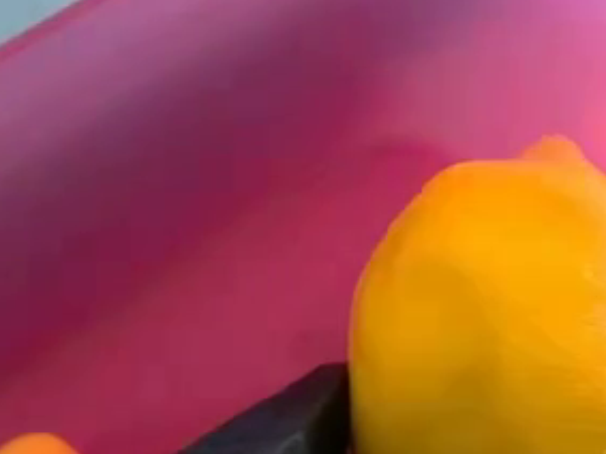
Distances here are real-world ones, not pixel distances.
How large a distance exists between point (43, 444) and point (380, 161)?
84mm

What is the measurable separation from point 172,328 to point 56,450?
0.032m

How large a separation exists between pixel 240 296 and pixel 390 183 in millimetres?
40

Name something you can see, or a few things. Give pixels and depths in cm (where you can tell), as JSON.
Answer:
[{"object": "yellow-orange lemon", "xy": [519, 377], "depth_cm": 7.9}, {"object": "pink basket", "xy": [76, 206]}]

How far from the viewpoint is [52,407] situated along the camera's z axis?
0.148 metres

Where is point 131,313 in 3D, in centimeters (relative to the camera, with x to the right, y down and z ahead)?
(-3.4, 1.8, 15.1)

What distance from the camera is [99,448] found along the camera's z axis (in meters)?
0.144

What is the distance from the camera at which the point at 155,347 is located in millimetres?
146

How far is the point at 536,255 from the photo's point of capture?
8.5 centimetres

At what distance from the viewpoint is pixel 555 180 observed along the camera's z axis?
3.64 inches

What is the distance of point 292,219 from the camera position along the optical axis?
6.03 inches

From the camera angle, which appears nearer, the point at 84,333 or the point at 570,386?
the point at 570,386

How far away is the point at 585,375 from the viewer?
0.077 m

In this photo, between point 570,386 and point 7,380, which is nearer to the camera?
point 570,386

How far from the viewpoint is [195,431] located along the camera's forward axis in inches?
5.55

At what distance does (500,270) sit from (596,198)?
1.8cm

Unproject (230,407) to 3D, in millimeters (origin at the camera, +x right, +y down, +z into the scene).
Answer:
(-14, 36, 141)
